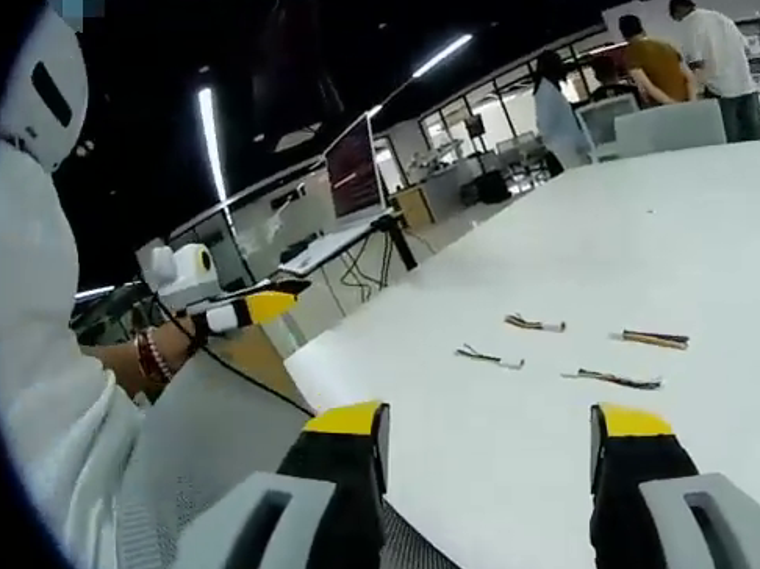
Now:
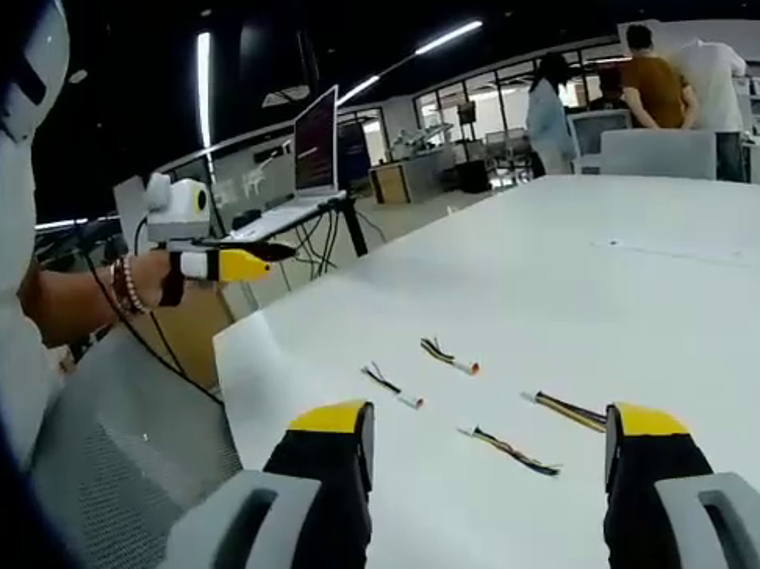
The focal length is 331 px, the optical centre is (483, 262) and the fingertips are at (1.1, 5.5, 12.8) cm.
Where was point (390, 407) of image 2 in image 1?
[490, 374]
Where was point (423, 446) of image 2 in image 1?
[531, 394]
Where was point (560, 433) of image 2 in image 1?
[654, 357]
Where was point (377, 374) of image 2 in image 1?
[472, 352]
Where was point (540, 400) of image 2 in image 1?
[628, 336]
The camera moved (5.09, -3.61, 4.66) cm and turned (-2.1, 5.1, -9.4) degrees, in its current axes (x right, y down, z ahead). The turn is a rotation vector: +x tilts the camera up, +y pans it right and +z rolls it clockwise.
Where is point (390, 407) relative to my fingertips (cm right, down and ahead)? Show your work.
In image 1: (490, 374)
Lens distortion: too large to triangulate
Estimated depth ≈ 28.0 cm
Right of the camera ≈ -8.7 cm
Down from the camera ≈ 13.6 cm
Offset = (right, down, depth) - fingertips = (-8.7, 13.6, 28.0) - (1.1, 5.5, 12.8) = (-9.8, 8.1, 15.2) cm
Between the fingers? no
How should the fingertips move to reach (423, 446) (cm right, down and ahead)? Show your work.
In image 1: (531, 394)
Lens distortion: too large to triangulate
Estimated depth ≈ 23.3 cm
Right of the camera ≈ -4.8 cm
Down from the camera ≈ 14.8 cm
Offset = (right, down, depth) - fingertips = (-4.8, 14.8, 23.3) - (1.1, 5.5, 12.8) = (-5.9, 9.3, 10.5) cm
Between the fingers? no
